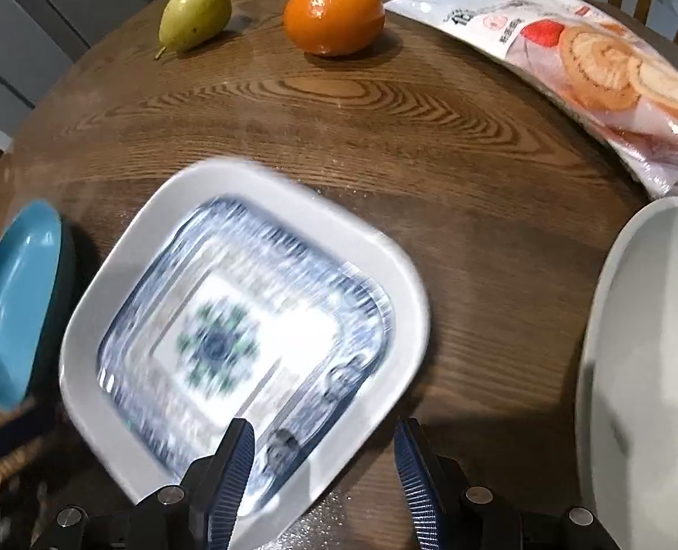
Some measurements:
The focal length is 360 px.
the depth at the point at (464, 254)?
Around 5.7 inches

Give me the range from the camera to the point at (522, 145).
Around 6.3 inches

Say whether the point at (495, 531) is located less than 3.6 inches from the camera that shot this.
Yes

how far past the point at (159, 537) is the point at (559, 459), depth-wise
Around 2.3 inches

